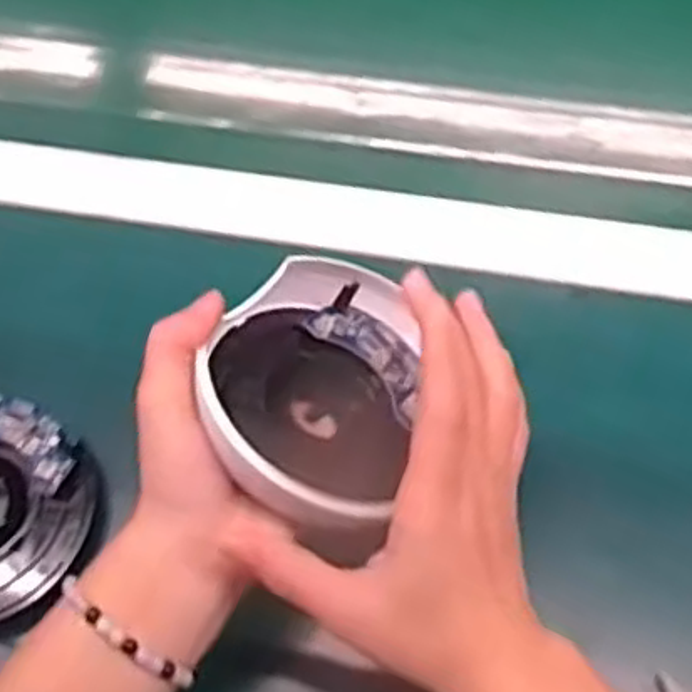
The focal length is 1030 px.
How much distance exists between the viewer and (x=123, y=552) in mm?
377

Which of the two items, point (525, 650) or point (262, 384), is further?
point (262, 384)

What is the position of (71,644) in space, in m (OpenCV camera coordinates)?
(-0.095, 0.103, 0.363)

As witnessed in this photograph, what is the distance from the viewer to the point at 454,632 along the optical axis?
0.36 metres

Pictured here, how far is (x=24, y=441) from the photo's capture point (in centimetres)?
47.4

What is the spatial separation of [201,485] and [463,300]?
0.395ft

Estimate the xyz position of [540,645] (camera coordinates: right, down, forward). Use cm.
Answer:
(6.9, 10.6, 37.2)

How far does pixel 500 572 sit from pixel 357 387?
0.10 m

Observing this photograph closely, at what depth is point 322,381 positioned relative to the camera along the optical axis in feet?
1.44

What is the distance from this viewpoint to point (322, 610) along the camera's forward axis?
362mm

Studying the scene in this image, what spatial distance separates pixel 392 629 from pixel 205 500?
0.08m

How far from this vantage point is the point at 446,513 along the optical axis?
358 millimetres

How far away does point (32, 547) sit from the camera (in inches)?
17.99

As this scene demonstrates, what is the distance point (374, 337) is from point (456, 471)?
10.2 centimetres

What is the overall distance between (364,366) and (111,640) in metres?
0.15

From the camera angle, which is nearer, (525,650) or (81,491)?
(525,650)

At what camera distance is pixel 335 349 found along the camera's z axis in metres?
0.44

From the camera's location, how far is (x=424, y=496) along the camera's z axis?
35.6cm

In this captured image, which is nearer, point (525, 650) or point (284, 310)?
point (525, 650)

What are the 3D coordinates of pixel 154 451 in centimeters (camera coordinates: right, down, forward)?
(-7.0, 3.8, 37.8)

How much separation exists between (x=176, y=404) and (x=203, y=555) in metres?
0.06
